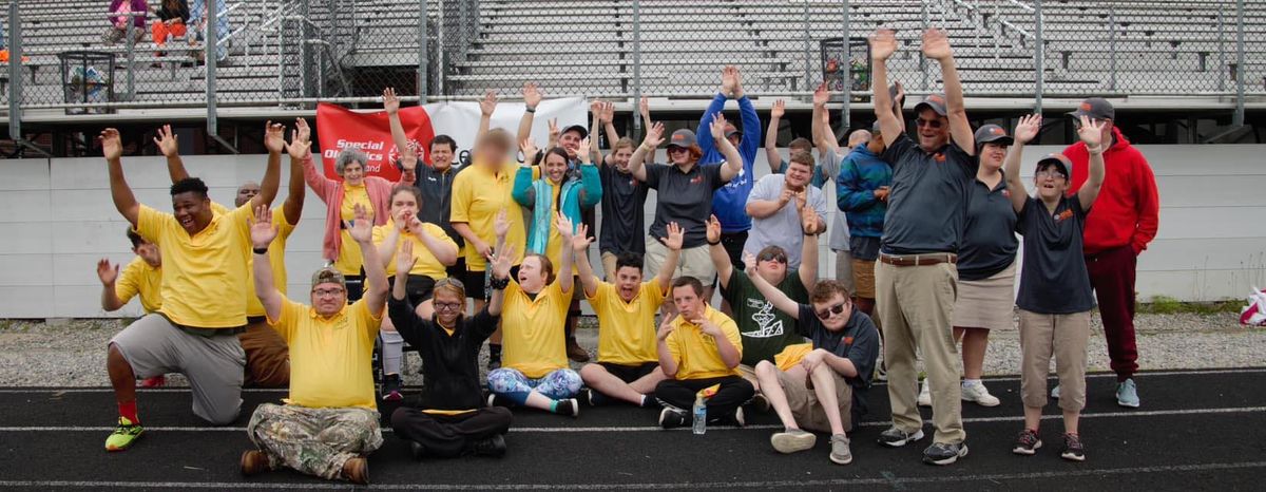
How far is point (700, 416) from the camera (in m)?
6.18
